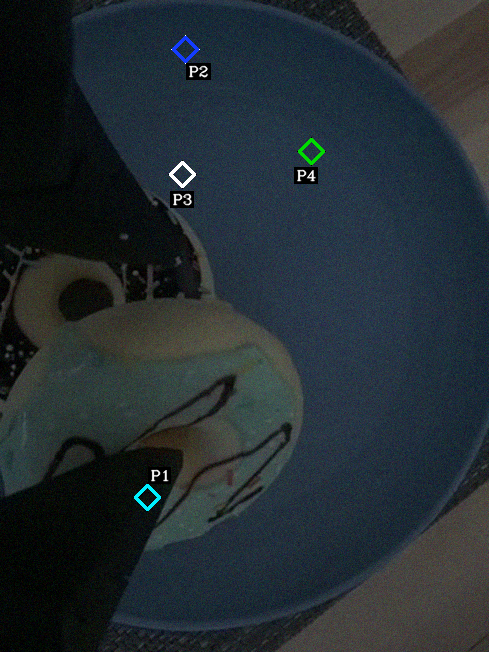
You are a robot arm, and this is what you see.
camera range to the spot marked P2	5.6 inches
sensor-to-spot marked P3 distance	6.4 inches
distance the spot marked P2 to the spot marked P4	2.1 inches
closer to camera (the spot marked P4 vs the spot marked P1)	the spot marked P1
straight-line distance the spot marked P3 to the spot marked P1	4.7 inches
